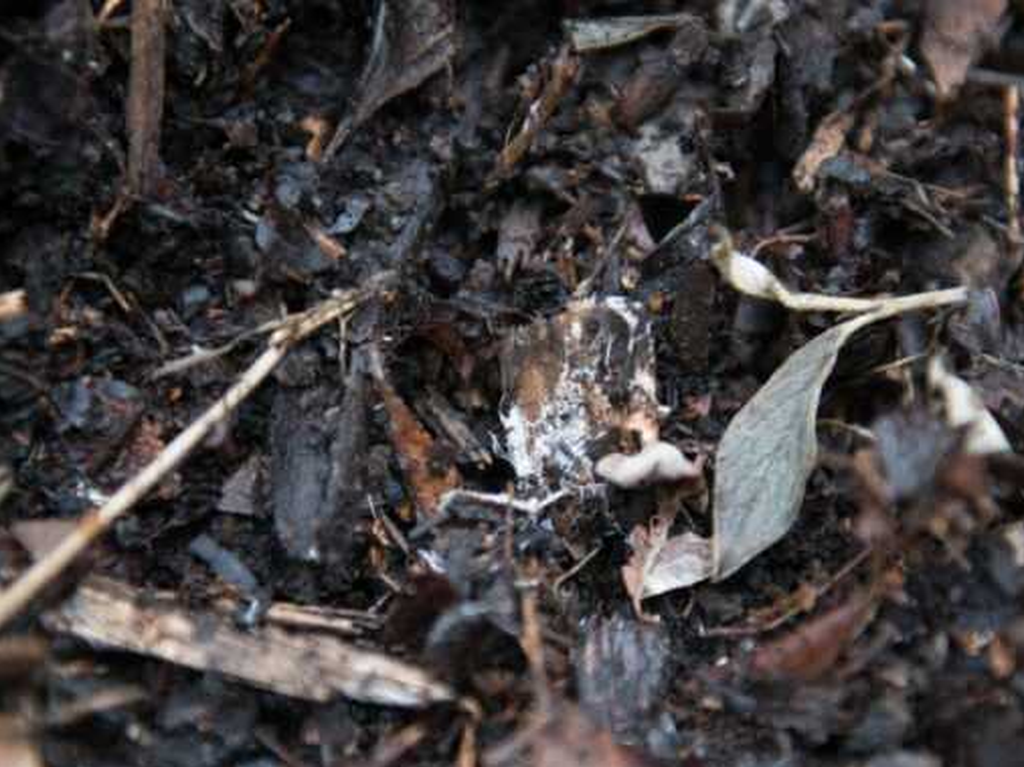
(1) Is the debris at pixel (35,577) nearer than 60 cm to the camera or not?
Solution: yep
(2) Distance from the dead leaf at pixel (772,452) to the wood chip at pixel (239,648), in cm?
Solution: Around 8.6 cm.
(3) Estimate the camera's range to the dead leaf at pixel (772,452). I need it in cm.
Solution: Approximately 28.4 cm.
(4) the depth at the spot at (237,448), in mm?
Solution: Depth: 286 mm.
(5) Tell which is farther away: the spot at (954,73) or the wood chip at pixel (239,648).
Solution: The spot at (954,73) is further away.
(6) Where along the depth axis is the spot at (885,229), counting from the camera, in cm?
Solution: 31.1 cm or so.
